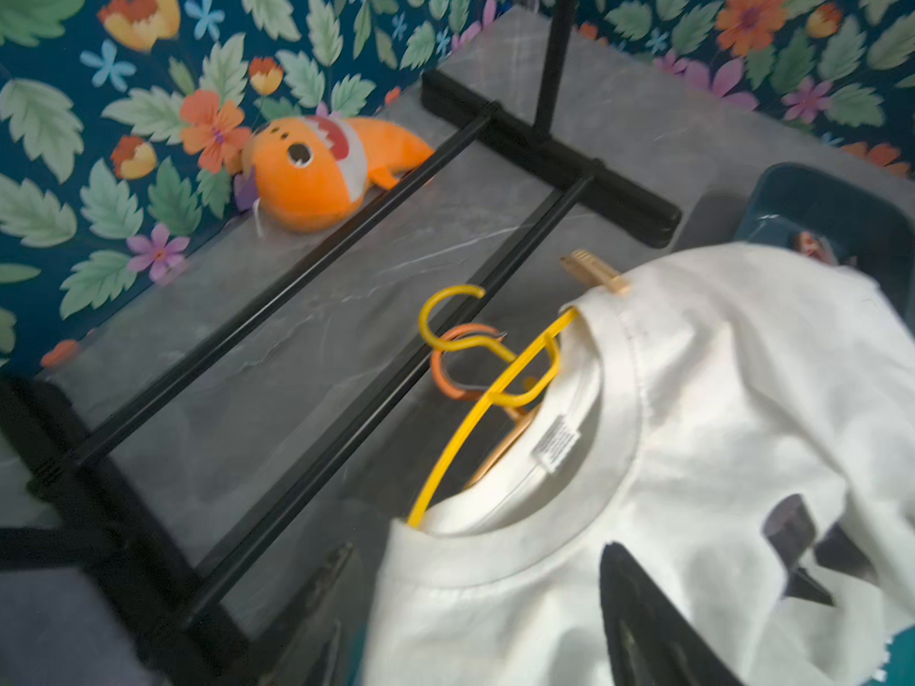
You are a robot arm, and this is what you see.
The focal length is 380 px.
What move in the gripper's own frame would carry the fingertips to the clipped clothespin? I need it in centimetres.
Answer:
right by 7.9 cm, up by 0.4 cm and forward by 23.1 cm
Horizontally speaking, is the t-shirt at (751, 413) right of the tool tip? Reply YES or NO.
Answer:
YES
how far till the fingertips are even with the t-shirt at (751, 413)
I need it in centimetres.
Answer:
approximately 13.6 cm
